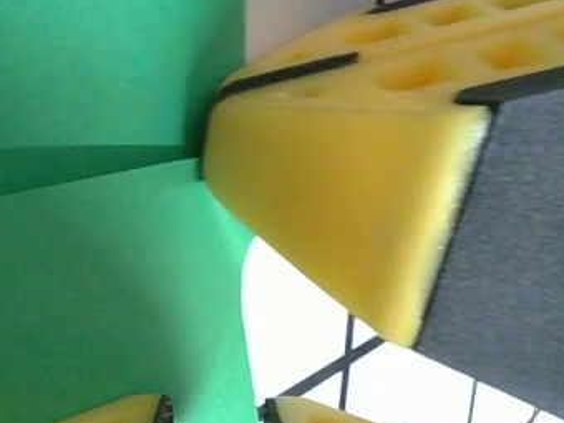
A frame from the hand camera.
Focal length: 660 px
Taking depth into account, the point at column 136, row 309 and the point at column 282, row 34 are 5.5 centimeters apart.
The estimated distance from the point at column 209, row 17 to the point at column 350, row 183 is 3.6 centimeters.
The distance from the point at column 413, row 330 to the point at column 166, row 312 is 3.9 centimeters.
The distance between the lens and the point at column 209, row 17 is 10.0 centimeters.
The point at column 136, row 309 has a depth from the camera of 9.9 centimeters.
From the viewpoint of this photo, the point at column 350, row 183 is 8.6 centimeters away.
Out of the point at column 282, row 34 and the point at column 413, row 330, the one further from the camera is the point at column 282, row 34.
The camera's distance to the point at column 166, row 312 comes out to 10.5 centimeters.
